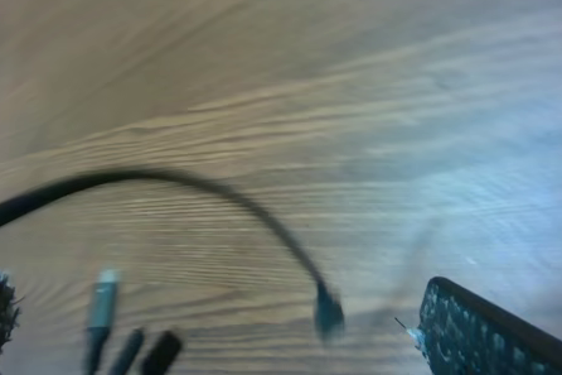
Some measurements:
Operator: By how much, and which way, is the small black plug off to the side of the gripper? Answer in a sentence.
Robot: In the left-right direction, the small black plug is displaced from the claw by 7.0 centimeters to the right.
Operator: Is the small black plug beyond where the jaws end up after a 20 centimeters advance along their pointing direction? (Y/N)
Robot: N.
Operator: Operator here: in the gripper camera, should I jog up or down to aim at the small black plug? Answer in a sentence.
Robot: In the wrist camera image, pointing straight at the small black plug requires the gripper to move down.
